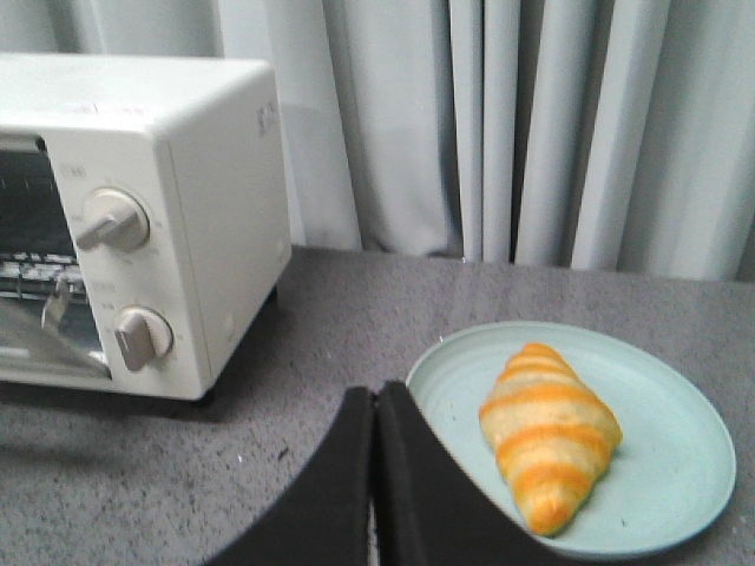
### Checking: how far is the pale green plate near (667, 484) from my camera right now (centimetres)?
34.8 cm.

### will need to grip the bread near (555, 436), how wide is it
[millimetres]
81 mm.

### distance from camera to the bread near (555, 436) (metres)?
0.332 m.

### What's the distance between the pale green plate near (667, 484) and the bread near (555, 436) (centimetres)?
8.0 cm.

